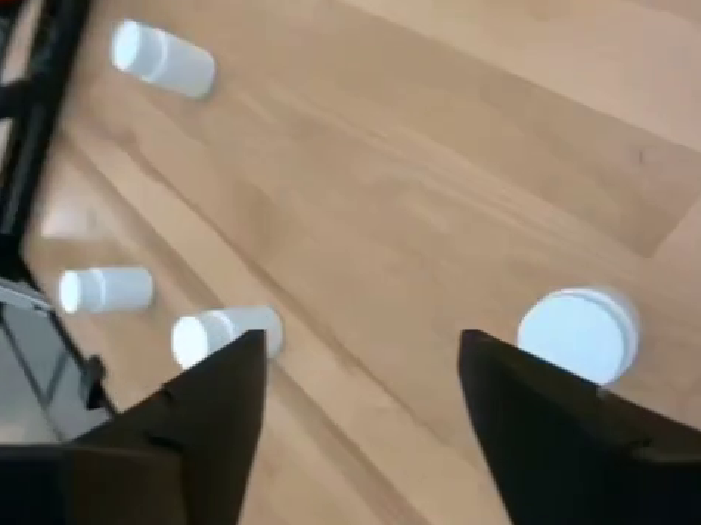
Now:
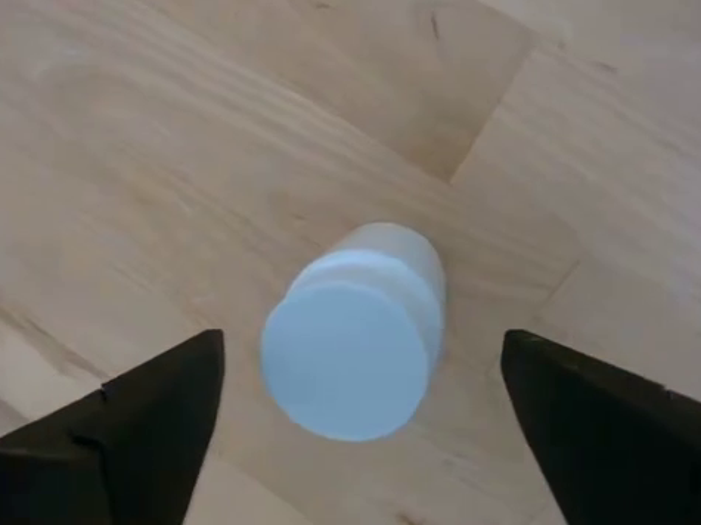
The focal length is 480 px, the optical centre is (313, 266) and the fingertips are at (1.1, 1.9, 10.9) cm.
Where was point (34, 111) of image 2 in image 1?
[362, 203]
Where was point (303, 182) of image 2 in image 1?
[538, 253]
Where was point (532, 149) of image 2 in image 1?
out of view
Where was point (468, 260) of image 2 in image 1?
[663, 314]
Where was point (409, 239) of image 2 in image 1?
[618, 293]
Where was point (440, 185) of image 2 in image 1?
[641, 259]
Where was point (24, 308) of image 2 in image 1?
[328, 326]
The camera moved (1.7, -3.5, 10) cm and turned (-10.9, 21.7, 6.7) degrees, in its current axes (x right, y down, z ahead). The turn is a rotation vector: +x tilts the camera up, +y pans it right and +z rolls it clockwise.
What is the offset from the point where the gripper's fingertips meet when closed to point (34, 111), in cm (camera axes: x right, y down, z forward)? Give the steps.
In image 1: (362, 203)
Lens distortion: small
Corrected for the turn = (362, 203) rotated by (10.9, -21.7, -6.7) degrees = (160, 107)
Shift in x = 160 − 34 = 126 px
Pixels from centre = 160 − 313 = -153 px
Depth = (focal length × move right − pixels from centre × move ahead) ÷ shift = (480 × 1.7 − (-153) × 10) ÷ 126 = (816 − (-1530)) ÷ 126 = 2346 ÷ 126 = 18.6 cm
Right of the camera = (x − centre x) × depth ÷ focal length = (34 − 313) × 18.6 ÷ 480 = -10.8 cm
Down from the camera = (y − centre y) × depth ÷ focal length = (111 − 266) × 18.6 ÷ 480 = -6.0 cm
Offset = (right, down, depth) − fingertips = (-10.8, -6.0, 18.6) − (1.1, 1.9, 10.9) = (-11.9, -7.9, 7.7) cm
Would closing now pinch that exact spot? no
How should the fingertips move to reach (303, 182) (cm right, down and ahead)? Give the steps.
In image 1: (538, 253)
Lens distortion: small
Corrected for the turn = (538, 253) rotated by (10.9, -21.7, -6.7) degrees = (337, 150)
Shift in x = 337 − 303 = 34 px
Pixels from centre = 337 − 313 = 24 px
Depth = (focal length × move right − pixels from centre × move ahead) ÷ shift = (480 × 1.7 − 24 × 10) ÷ 34 = (816 − 240) ÷ 34 = 576 ÷ 34 = 16.9 cm
Right of the camera = (x − centre x) × depth ÷ focal length = (303 − 313) × 16.9 ÷ 480 = -0.4 cm
Down from the camera = (y − centre y) × depth ÷ focal length = (182 − 266) × 16.9 ÷ 480 = -3.0 cm
Offset = (right, down, depth) − fingertips = (-0.4, -3.0, 16.9) − (1.1, 1.9, 10.9) = (-1.5, -4.9, 6.0) cm
Would closing now pinch that exact spot? no
